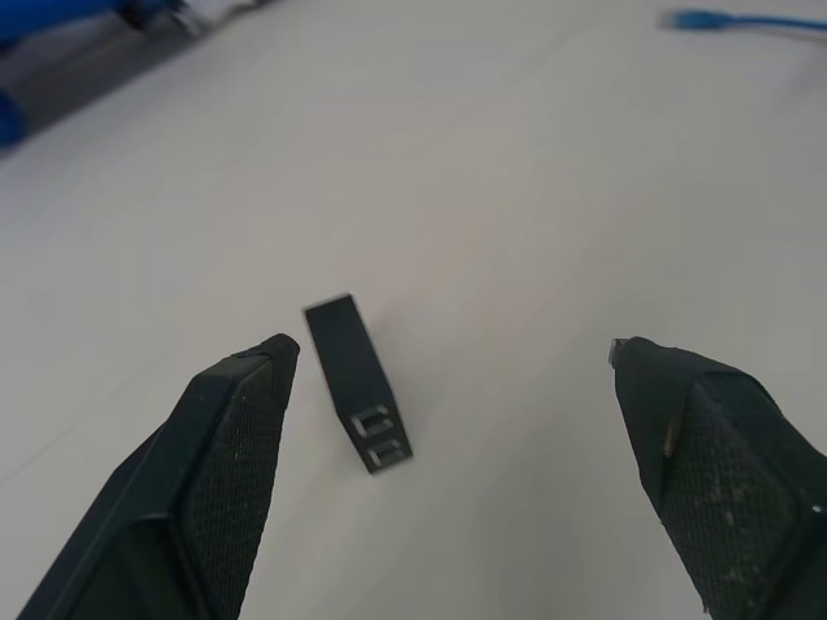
Prompt: Quick one: is the small black box under 1.7 inches wide?
Response: Yes

Prompt: How long is the small black box from one end to the other? Report lengths in inches.
Response: 2.4 inches

Prompt: Distance of the small black box from the lens? Report lengths in inches.
Response: 6.2 inches

